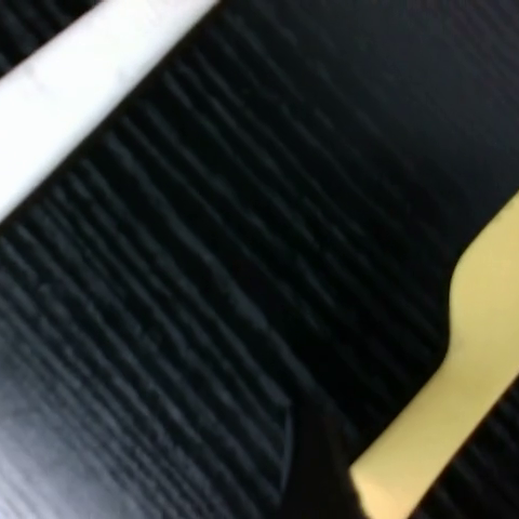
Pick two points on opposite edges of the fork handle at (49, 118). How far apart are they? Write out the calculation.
Physical size ≈ 2.1 cm
Endpoints: (8, 73), (76, 147)
Size in the image = sqrt((76 - 8)^2 + (147 - 73)^2) = 100 px
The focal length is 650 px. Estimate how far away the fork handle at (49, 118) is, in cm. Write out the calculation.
Depth = focal length * physical size / size in the image = 650 * 2.1 / 100 = 13.7 cm
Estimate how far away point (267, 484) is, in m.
0.15
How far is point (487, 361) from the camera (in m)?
0.14
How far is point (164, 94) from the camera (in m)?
0.14
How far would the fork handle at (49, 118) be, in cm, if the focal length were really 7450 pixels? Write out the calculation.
Depth = focal length * physical size / size in the image = 7450 * 2.1 / 100 = 156.4 cm
